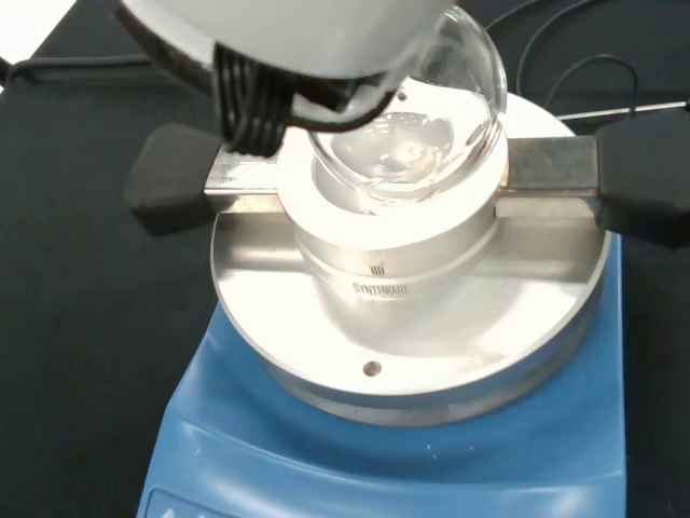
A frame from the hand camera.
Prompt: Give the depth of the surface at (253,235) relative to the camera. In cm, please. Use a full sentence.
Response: From the viewpoint of this photo, the surface at (253,235) is 24.3 cm away.

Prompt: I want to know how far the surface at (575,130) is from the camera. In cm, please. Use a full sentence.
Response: From the lens, the surface at (575,130) is about 37.2 cm away.

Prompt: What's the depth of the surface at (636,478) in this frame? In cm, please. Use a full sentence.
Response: The camera is separated from the surface at (636,478) by 25.7 cm.

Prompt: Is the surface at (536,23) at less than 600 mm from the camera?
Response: Yes

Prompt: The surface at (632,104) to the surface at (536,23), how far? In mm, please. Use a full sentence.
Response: From the surface at (632,104) to the surface at (536,23) it is 99 mm.

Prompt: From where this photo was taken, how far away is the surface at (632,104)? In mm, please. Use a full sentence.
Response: Measured from the camera, the surface at (632,104) is 372 mm away.

